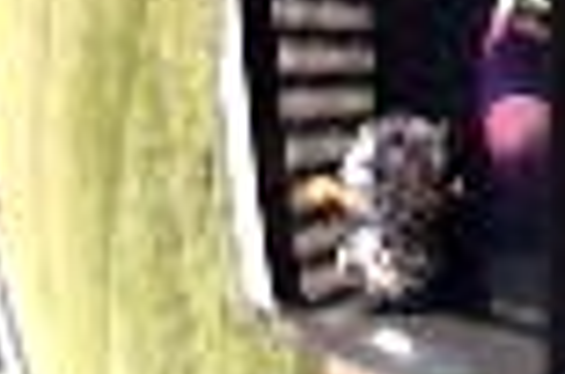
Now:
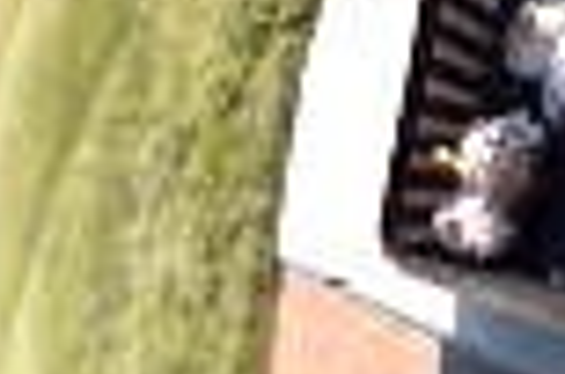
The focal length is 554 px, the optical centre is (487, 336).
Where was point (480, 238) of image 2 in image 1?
[388, 279]
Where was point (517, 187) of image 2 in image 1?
[414, 207]
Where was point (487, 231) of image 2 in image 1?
[394, 268]
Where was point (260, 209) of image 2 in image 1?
hidden
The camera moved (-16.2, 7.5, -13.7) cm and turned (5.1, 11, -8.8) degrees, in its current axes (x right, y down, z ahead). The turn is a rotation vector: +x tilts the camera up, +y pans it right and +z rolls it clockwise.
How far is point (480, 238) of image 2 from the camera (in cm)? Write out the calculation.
In image 1: (388, 279)
Lens distortion: small
Without the rotation = (388, 279) rotated by (-5.1, -11, 8.8) degrees = (281, 303)
Parallax in x = 281 − 480 = -199 px
Pixels from centre = 281 − 487 = -206 px
Depth = (focal length × move right − pixels from centre × move ahead) / parallax = (554 × (-16.2) − (-206) × (-13.7)) / (-199) = (-8974.8 − 2822.2) / (-199) = -11797 / (-199) = 59.3 cm
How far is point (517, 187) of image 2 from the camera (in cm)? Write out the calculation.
In image 1: (414, 207)
Lens distortion: small
Without the rotation = (414, 207) rotated by (-5.1, -11, 8.8) degrees = (322, 236)
Parallax in x = 322 − 517 = -195 px
Pixels from centre = 322 − 487 = -165 px
Depth = (focal length × move right − pixels from centre × move ahead) / parallax = (554 × (-16.2) − (-165) × (-13.7)) / (-195) = (-8974.8 − 2260.5) / (-195) = -11235.3 / (-195) = 57.6 cm
